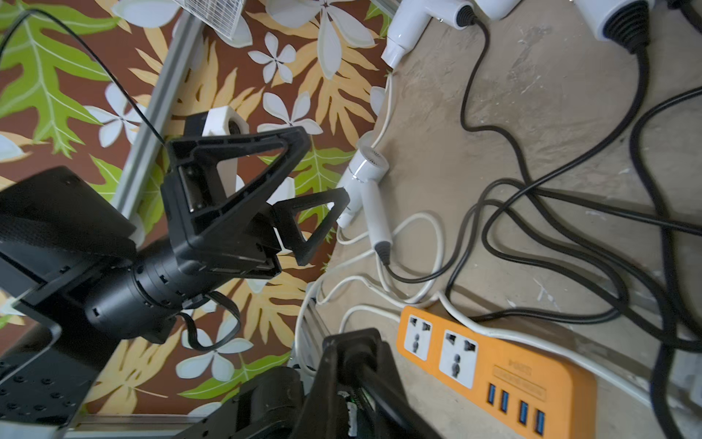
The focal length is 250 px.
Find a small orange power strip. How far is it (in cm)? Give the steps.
Position in the image: (537, 392)
Edges: (485, 410), (509, 342)
Size in the image = sqrt((509 - 485)**2 + (410 - 342)**2) = 72 px
Real size ~ 5.0 cm
Distance from the camera = focal length * real size / size in the image = 250 * 5.0 / 72 = 17.4 cm
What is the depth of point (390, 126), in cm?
51.7
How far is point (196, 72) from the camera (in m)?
0.485
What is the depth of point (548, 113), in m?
0.235
